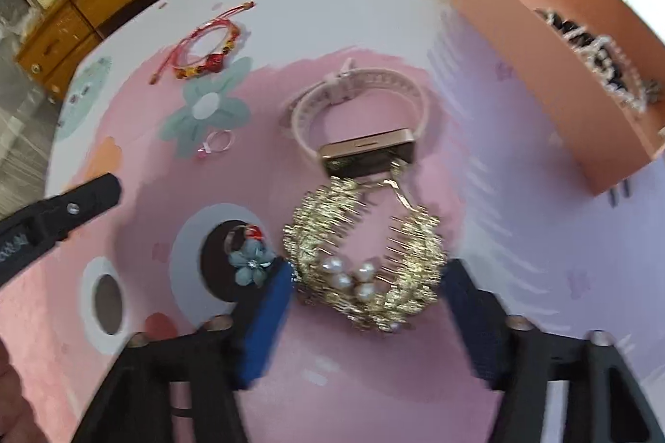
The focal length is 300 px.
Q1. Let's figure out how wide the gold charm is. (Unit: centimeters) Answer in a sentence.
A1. Width-wise, the gold charm comes in at 7.5 centimetres.

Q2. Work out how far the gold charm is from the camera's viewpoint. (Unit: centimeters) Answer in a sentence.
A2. The distance between the lens and the gold charm is 13.9 centimetres.

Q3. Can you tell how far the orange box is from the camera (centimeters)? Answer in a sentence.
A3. Along the camera's viewing axis, the orange box is 10.4 centimetres out.

